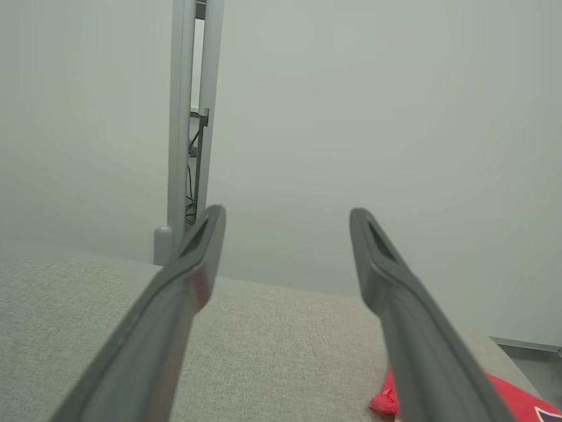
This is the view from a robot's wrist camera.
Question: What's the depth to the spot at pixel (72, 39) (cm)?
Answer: ~58 cm

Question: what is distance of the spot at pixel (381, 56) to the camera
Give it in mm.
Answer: ~561 mm

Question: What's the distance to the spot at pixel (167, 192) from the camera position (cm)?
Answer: ~67 cm

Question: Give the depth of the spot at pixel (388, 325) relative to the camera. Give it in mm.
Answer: ~75 mm

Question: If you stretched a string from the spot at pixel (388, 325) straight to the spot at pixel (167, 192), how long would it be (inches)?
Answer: ~26 in

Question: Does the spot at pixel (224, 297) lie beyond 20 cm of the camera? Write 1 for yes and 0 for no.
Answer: 1

